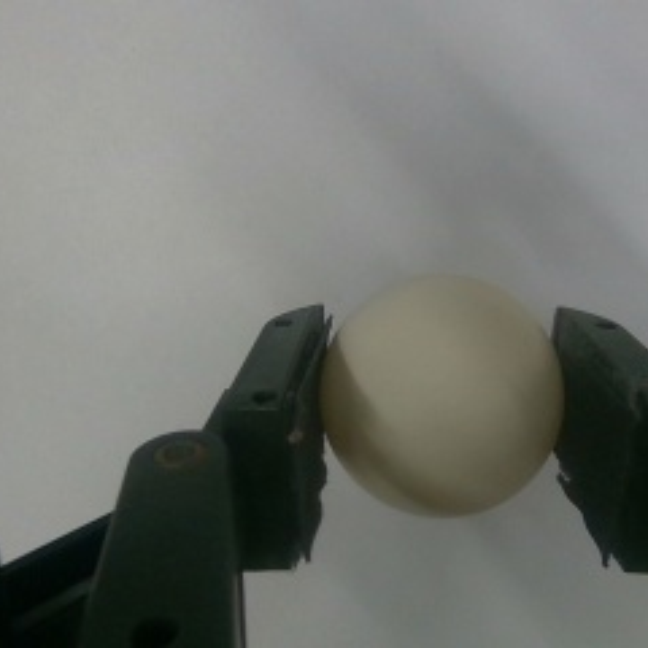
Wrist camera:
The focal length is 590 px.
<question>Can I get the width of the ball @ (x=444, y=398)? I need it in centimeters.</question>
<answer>3.8 cm</answer>
